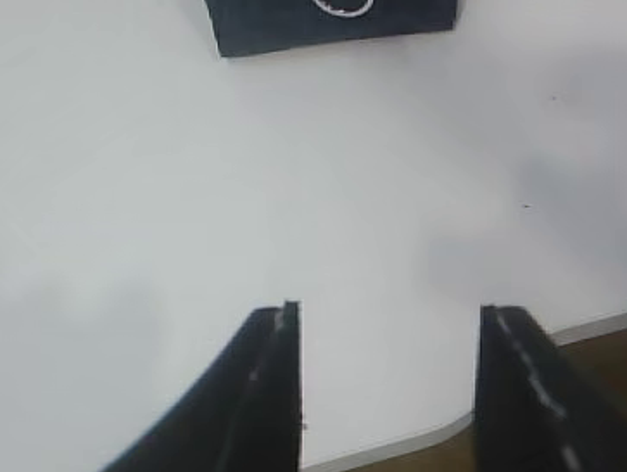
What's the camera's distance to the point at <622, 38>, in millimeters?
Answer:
Approx. 415 mm.
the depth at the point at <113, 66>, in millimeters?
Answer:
Approx. 434 mm.
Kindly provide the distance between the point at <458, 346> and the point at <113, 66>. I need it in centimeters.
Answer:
Approx. 22 cm.
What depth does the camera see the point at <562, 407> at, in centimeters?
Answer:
Approx. 9 cm.
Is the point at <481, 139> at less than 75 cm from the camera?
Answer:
Yes.
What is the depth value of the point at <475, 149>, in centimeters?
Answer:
Approx. 39 cm.
